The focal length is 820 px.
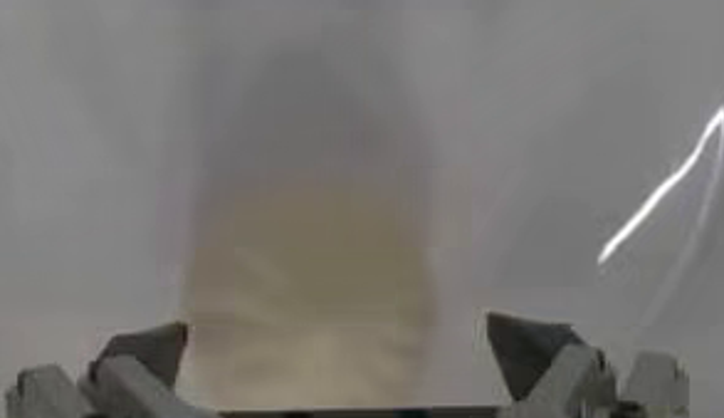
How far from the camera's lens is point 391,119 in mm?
280

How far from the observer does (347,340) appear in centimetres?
27.8

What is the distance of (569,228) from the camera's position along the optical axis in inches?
11.63

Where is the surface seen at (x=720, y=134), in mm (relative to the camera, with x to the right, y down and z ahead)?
(128, -27, 298)

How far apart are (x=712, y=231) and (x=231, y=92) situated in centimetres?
18.8

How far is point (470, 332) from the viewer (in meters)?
0.29

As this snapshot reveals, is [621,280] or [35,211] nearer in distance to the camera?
[35,211]

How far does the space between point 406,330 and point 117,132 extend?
118 mm

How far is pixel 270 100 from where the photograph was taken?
26.9 centimetres

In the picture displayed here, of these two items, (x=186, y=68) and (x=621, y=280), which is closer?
(x=186, y=68)

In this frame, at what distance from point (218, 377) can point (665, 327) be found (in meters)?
0.17

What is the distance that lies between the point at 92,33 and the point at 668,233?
0.21 metres

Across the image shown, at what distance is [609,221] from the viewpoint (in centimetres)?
29.7

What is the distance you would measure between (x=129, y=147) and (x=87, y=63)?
30 millimetres

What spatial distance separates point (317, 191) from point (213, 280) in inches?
1.78

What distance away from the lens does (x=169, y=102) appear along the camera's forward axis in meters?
0.26

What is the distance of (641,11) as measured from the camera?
0.29 meters

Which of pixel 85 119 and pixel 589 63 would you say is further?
pixel 589 63

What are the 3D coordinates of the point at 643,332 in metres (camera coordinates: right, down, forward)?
(0.102, 0.044, 0.304)

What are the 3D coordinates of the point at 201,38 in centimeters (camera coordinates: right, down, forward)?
(-5.3, -5.6, 26.2)

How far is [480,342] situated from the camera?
292mm
